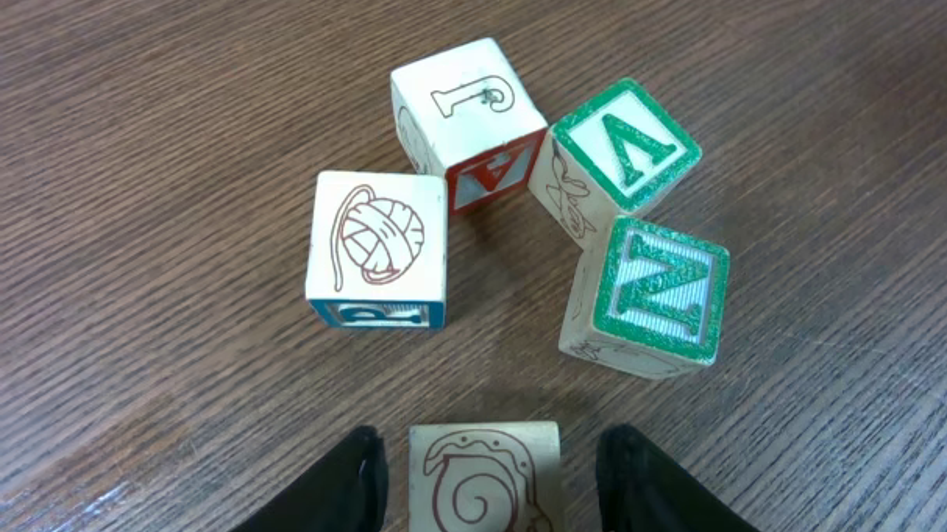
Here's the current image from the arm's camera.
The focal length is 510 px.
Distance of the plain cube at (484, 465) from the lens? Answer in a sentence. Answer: The distance from the camera to the plain cube at (484, 465) comes out to 9.8 centimeters.
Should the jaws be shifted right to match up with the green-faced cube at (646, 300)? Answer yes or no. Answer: yes
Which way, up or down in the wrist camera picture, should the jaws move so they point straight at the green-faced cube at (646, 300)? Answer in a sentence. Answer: In the wrist camera image, pointing straight at the green-faced cube at (646, 300) requires the gripper to move up.
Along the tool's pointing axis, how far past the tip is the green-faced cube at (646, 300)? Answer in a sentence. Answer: The approach-axis offset between the TCP and the green-faced cube at (646, 300) is 2.8 centimeters.
